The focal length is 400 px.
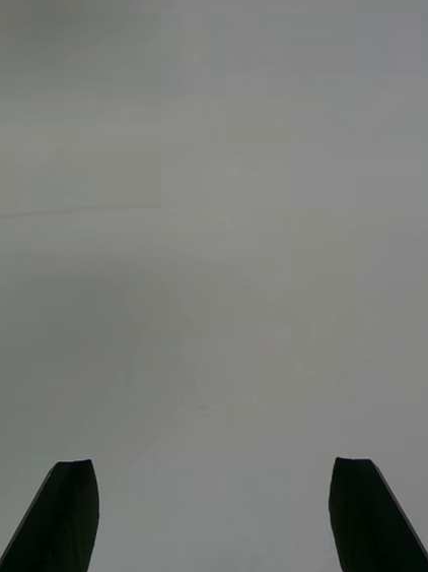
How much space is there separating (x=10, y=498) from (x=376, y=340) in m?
0.309

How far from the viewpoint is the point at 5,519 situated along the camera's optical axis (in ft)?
0.934

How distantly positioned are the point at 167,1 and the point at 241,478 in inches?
17.93

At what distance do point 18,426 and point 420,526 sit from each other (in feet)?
1.030

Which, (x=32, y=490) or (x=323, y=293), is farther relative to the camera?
(x=323, y=293)

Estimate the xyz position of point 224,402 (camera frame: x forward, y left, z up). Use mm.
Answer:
(316, -8, -92)

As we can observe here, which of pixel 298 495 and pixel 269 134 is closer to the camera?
pixel 298 495

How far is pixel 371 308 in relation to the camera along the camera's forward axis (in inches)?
13.55

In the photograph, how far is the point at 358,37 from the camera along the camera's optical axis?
0.410m

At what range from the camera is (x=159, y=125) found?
0.366 metres

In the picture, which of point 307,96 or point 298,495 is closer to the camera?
point 298,495

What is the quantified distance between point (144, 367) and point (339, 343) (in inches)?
6.33

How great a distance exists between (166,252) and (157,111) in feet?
0.460

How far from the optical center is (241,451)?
1.015 ft

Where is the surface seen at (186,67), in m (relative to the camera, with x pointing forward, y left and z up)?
(0.383, 0.027, 0.215)

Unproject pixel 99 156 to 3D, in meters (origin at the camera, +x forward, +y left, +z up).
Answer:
(0.354, 0.103, 0.117)

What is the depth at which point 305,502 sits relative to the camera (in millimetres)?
305

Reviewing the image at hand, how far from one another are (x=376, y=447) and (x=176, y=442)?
0.157 m

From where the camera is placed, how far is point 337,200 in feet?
1.196

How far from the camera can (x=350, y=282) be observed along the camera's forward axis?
34.8 cm

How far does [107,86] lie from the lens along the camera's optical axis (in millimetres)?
371
